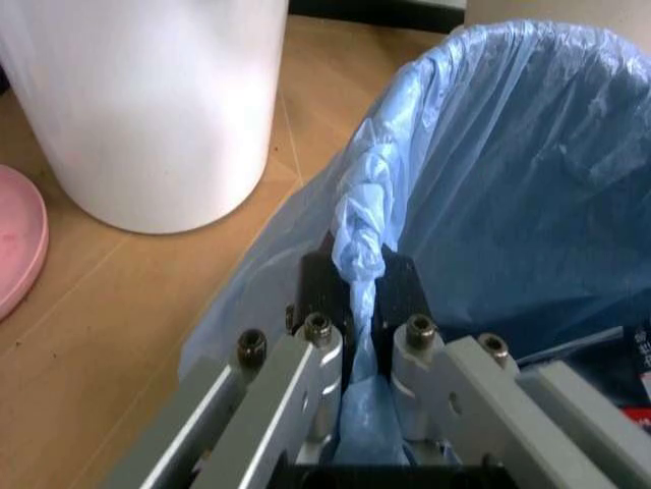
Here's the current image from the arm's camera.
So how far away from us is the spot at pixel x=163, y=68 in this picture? ~33.9 centimetres
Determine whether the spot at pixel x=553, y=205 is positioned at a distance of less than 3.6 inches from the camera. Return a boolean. False
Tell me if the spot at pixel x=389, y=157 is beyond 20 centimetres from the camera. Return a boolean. False
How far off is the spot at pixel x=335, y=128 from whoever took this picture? ~70.4 centimetres
